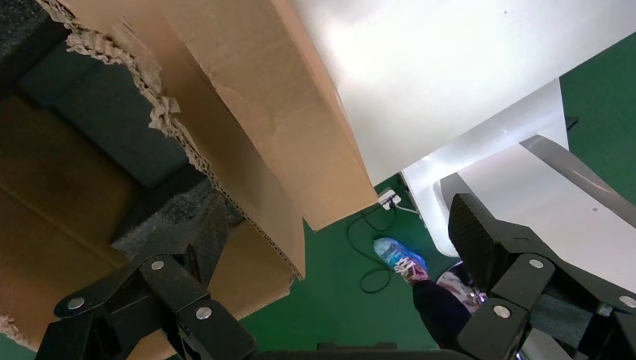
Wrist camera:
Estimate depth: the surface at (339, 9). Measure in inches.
15.1 in.
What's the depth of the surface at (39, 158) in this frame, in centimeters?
44.9 cm.
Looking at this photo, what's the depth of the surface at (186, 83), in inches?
10.5 in.
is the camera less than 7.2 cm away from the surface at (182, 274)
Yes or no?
No.
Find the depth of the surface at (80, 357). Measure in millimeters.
73 mm.
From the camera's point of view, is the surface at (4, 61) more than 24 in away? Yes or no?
No.
